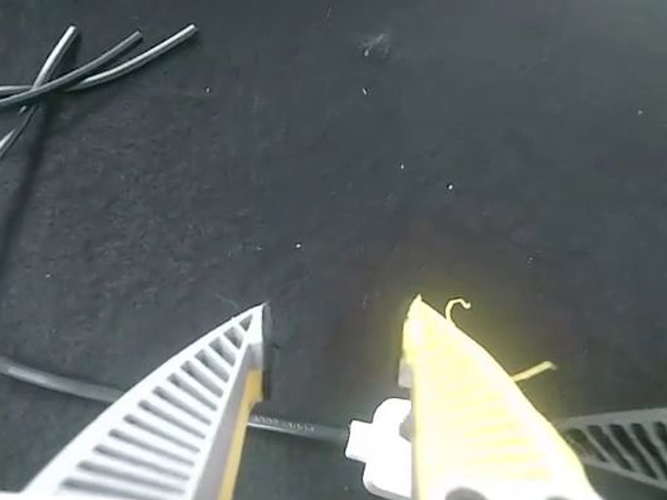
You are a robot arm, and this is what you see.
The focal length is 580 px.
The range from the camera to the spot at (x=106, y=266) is twenty-one centimetres.
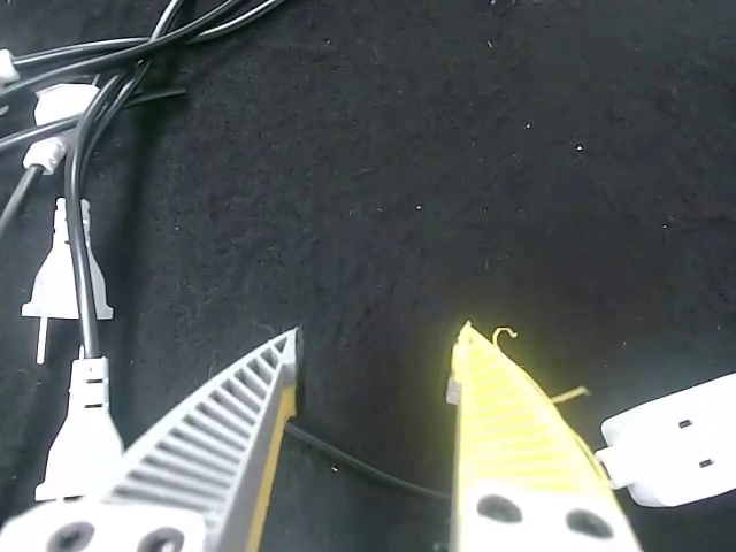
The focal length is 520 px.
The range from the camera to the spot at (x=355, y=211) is twenty centimetres.
